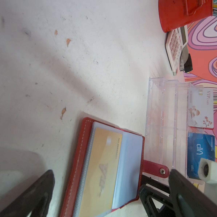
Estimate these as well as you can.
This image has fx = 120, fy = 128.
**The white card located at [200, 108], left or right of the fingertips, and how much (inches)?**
Looks like 8.1 in right.

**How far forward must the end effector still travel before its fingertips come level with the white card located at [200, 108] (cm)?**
It's 18.6 cm.

